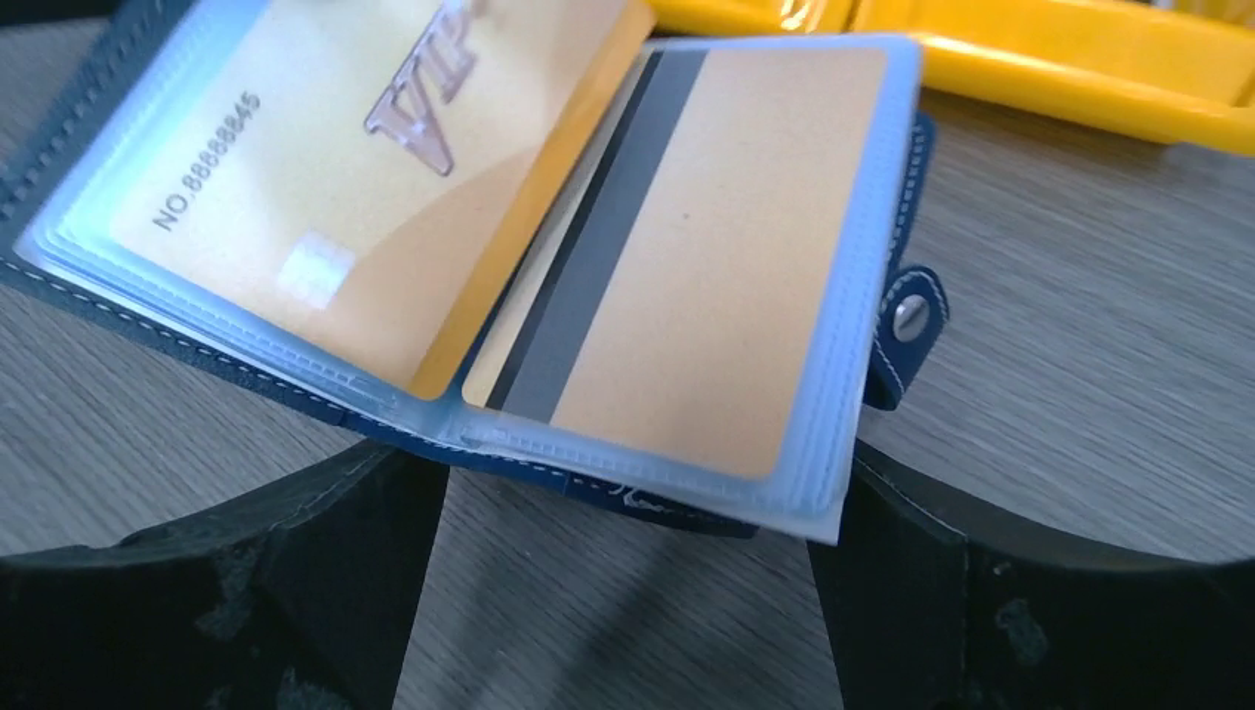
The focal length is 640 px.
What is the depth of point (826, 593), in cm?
12.3
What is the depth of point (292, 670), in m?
0.082
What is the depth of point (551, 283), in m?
0.107
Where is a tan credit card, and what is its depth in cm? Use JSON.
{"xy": [347, 188], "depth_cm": 10.0}
